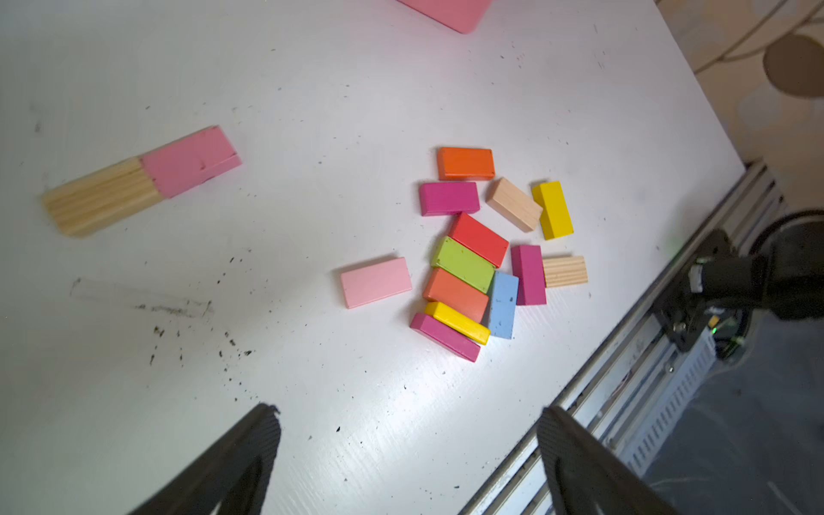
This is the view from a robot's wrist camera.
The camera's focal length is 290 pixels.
How far ahead along the tool axis is the yellow block near (547, 194) from the TCP?
(A) 13.8cm
(B) 7.5cm
(C) 25.5cm
(D) 47.0cm
(C)

With depth held fixed, what translation aligns the gripper with the yellow block near (547, 194)?
(A) 15.4cm right; 0.1cm up
(B) 15.4cm left; 0.1cm up
(A)

Am I to the right of the pale pink block near (370, 283), meaning I should slide left?
(A) Yes
(B) No
(A)

Along the approach axis only, how far from the fingertips to the wood block near (513, 204)?
(A) 23.4cm
(B) 49.9cm
(A)

How much distance separates the camera from the pale pink block near (370, 283)?
(A) 38.7cm
(B) 25.0cm
(B)

To center the gripper on the wood block near (513, 204), go left or right?
(A) right
(B) left
(A)

